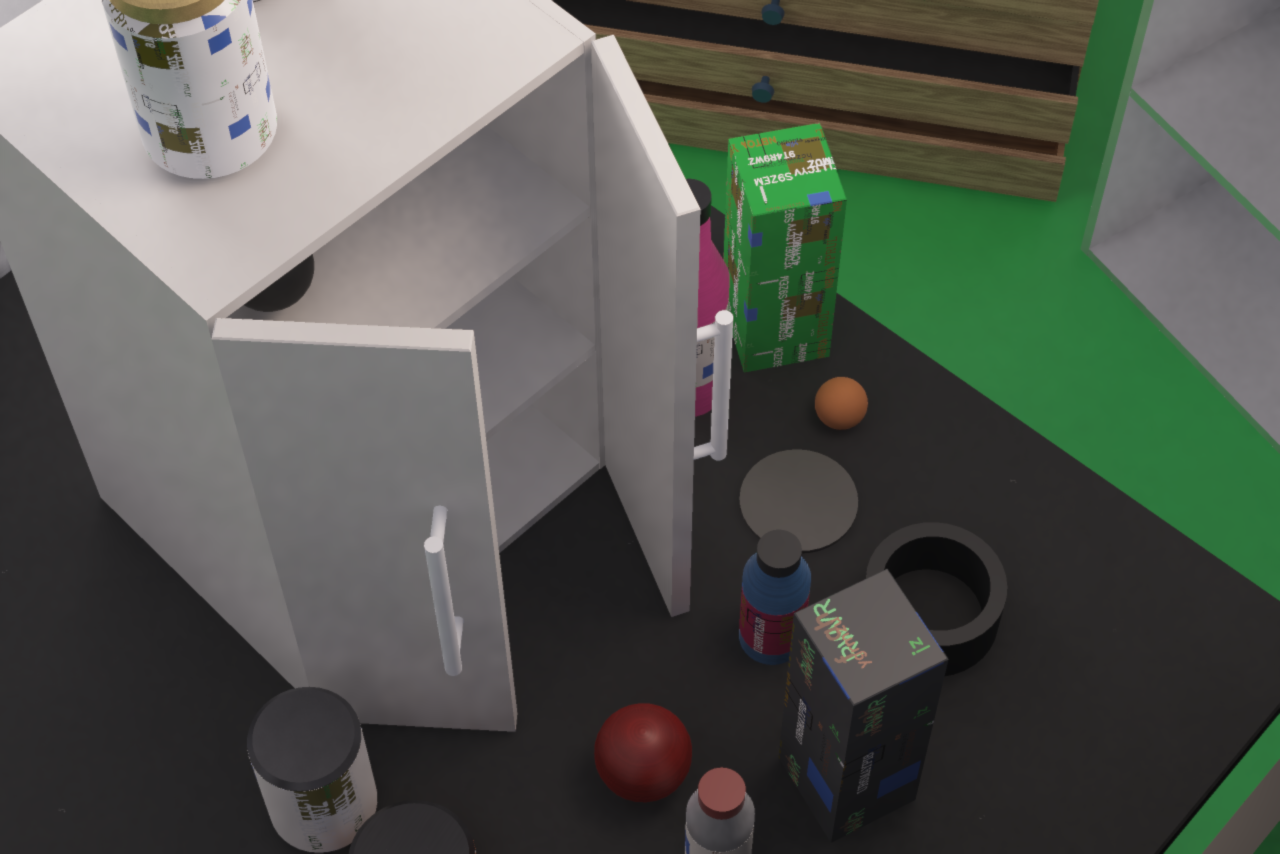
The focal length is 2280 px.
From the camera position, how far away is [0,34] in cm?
132.9

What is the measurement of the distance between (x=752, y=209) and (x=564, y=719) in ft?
1.25

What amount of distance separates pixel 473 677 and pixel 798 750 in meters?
0.22

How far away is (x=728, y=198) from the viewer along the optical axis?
5.524 feet

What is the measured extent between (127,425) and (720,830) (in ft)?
1.53

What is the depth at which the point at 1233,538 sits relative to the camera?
2.55 meters

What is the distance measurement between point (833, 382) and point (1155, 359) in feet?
3.54

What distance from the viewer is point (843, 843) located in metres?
1.55

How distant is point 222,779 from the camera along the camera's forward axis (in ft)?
5.18

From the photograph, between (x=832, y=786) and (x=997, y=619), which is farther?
(x=997, y=619)

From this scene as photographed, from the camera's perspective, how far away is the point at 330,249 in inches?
56.45

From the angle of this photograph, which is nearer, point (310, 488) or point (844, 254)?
point (310, 488)

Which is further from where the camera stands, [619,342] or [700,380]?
[700,380]

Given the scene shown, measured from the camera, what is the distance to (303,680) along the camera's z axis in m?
1.58

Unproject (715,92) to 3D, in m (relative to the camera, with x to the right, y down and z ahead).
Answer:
(0.096, -0.426, 2.906)

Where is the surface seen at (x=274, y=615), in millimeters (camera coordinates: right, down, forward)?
(-244, 126, 1523)

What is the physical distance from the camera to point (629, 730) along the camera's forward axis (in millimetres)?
1525
